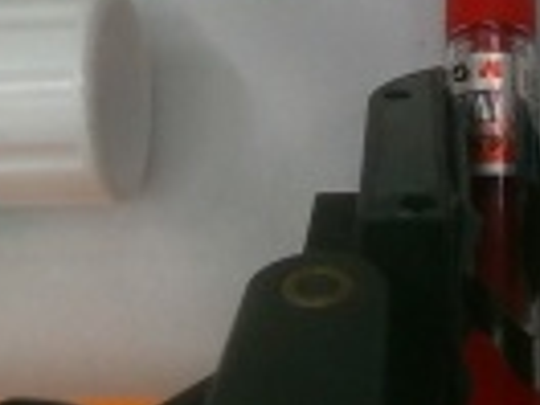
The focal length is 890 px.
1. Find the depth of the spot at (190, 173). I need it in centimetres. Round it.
The z-distance from the camera to the spot at (190, 173) is 12 cm.
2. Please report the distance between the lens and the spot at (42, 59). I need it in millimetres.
The camera sees the spot at (42, 59) at a depth of 96 mm.
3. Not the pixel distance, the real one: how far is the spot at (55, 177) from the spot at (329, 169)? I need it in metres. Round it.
The real-world distance between the spot at (55, 177) and the spot at (329, 169) is approximately 0.03 m.
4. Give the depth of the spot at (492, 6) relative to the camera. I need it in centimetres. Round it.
The distance between the lens and the spot at (492, 6) is 9 cm.
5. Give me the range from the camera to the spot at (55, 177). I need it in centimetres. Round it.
The camera sees the spot at (55, 177) at a depth of 10 cm.
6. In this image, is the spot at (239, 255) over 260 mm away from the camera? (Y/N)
N
